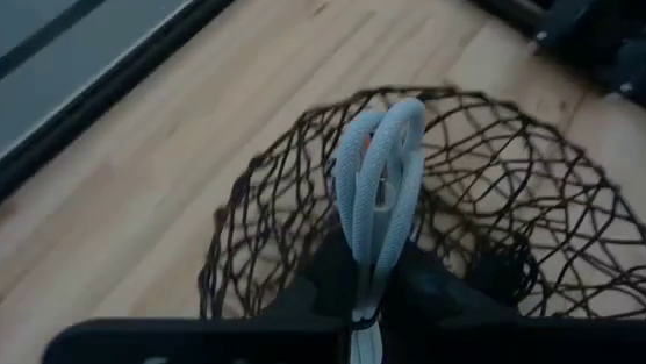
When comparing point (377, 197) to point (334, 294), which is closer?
point (334, 294)

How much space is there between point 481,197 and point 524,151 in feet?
0.261

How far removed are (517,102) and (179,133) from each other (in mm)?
366

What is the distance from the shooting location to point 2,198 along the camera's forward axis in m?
0.345

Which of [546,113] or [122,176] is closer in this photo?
[122,176]

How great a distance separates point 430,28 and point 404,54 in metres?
0.053

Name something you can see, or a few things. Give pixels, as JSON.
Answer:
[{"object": "pale grey cable", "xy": [380, 182]}]

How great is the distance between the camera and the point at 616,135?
408mm

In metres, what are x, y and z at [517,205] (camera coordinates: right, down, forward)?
(0.194, 0.023, 0.368)

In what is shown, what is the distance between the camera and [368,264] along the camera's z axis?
0.292 ft

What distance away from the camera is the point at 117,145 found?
1.218 ft

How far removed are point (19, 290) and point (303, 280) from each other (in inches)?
14.21

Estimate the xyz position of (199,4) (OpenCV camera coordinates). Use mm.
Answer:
(-138, -198, 424)

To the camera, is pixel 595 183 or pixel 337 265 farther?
pixel 595 183

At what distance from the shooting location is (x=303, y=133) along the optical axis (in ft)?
1.260

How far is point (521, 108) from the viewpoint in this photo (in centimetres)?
41.3

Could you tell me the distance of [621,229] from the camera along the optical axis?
0.369 m

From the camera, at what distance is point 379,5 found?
0.454 m
